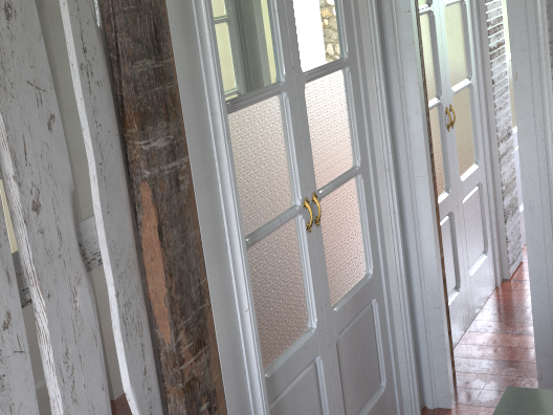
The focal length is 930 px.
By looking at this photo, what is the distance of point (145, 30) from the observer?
88.7 inches

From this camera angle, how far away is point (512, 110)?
5566mm

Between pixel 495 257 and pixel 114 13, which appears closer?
pixel 114 13

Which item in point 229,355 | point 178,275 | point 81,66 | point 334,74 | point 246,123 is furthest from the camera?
point 334,74

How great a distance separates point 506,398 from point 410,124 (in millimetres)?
1462

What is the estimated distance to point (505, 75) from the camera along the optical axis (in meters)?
5.16

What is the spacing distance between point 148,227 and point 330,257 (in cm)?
112

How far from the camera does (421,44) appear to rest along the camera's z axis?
148 inches

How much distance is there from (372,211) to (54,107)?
1784 millimetres

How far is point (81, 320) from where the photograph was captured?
215 centimetres

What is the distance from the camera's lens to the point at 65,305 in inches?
82.9

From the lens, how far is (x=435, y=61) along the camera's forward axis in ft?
14.1

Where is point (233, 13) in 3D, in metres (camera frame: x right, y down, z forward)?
(-0.13, -0.57, 2.72)

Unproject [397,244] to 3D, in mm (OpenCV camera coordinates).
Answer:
(481, 147, 3683)

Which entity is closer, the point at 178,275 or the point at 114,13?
the point at 114,13

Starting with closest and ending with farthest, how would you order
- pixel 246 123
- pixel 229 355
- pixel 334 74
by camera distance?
pixel 229 355 < pixel 246 123 < pixel 334 74

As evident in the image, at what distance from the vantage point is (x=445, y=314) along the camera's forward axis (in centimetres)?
387

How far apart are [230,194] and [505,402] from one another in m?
0.91

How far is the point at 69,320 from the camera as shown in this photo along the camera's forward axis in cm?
212

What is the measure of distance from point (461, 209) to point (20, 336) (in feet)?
9.82

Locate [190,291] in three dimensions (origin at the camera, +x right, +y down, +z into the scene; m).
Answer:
(-0.22, 0.21, 2.45)

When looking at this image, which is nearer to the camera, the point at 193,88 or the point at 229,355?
the point at 193,88

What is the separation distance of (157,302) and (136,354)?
0.14 meters
